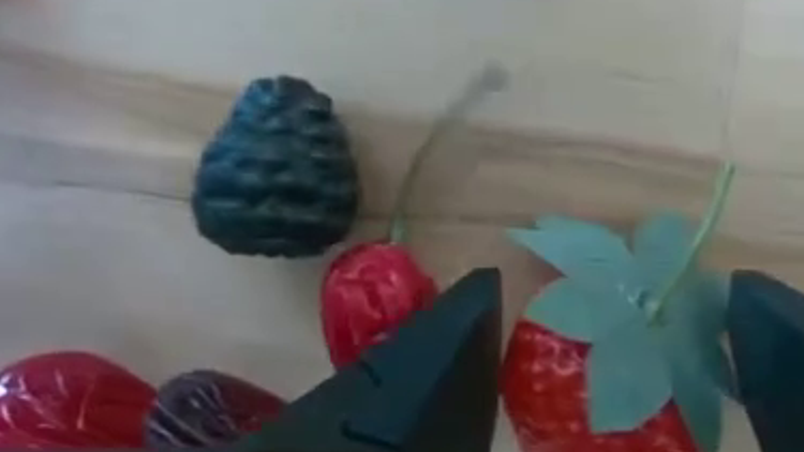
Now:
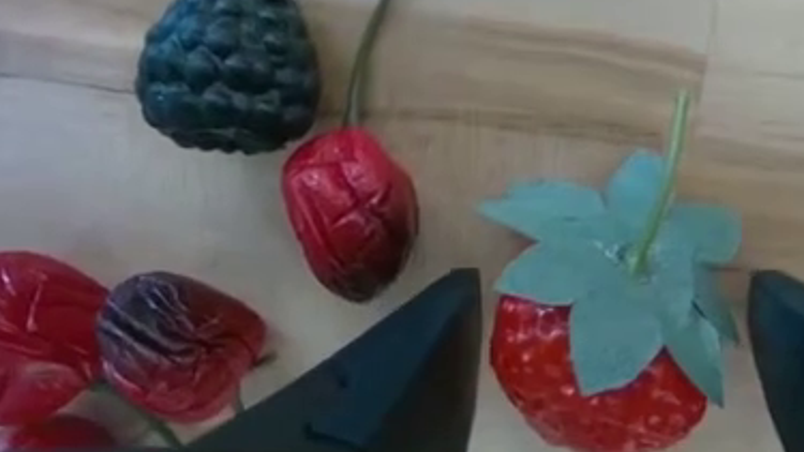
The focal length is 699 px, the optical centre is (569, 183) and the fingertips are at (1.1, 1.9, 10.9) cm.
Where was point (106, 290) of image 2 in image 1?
[152, 390]
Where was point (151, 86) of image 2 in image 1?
[208, 201]
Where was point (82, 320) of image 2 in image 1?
[130, 419]
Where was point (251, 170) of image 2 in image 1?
[293, 273]
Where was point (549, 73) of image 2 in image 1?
[576, 179]
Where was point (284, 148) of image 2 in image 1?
[324, 254]
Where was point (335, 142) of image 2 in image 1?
[375, 249]
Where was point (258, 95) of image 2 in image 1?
[305, 207]
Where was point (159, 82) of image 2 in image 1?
[217, 197]
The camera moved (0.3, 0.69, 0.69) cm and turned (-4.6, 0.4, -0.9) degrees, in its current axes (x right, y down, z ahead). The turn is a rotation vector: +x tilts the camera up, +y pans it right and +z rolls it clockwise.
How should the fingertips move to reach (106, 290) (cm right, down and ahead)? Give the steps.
Same point in image 1: (152, 390)
Lens distortion: small
Corrected for the turn = (152, 390) rotated by (4.6, -0.4, 0.9) degrees = (151, 325)
Disparity in x = 151 - 106 = 45 px
Pixels from centre = 151 - 569 = -418 px
Depth = (focal length * move right - pixels from centre * move ahead) / disparity = (699 * 0.3 - (-418) * 0.69) / 45 = (209.7 - (-288.42)) / 45 = 498.12 / 45 = 11.1 cm
Right of the camera = (x - centre x) * depth / focal length = (106 - 569) * 11.1 / 699 = -7.4 cm
Down from the camera = (y - centre y) * depth / focal length = (290 - 183) * 11.1 / 699 = 1.7 cm
Offset = (right, down, depth) - fingertips = (-7.4, 1.7, 11.1) - (1.1, 1.9, 10.9) = (-8.5, -0.2, 0.2) cm
Between the fingers? no
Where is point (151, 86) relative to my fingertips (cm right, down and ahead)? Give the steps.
Same point in image 1: (208, 201)
Lens distortion: small
Corrected for the turn = (208, 201) rotated by (4.6, -0.4, 0.9) degrees = (201, 139)
Disparity in y = 139 - 86 = 53 px
Pixels from centre = 139 - 183 = -44 px
Depth = (focal length * move down - pixels from centre * move ahead) / disparity = (699 * 0.69 - (-44) * 0.69) / 53 = (482.31 - (-30.36)) / 53 = 512.67 / 53 = 9.7 cm
Right of the camera = (x - centre x) * depth / focal length = (151 - 569) * 9.7 / 699 = -5.8 cm
Down from the camera = (y - centre y) * depth / focal length = (86 - 183) * 9.7 / 699 = -1.3 cm
Offset = (right, down, depth) - fingertips = (-5.8, -1.3, 9.7) - (1.1, 1.9, 10.9) = (-6.9, -3.2, -1.2) cm
Between the fingers? no
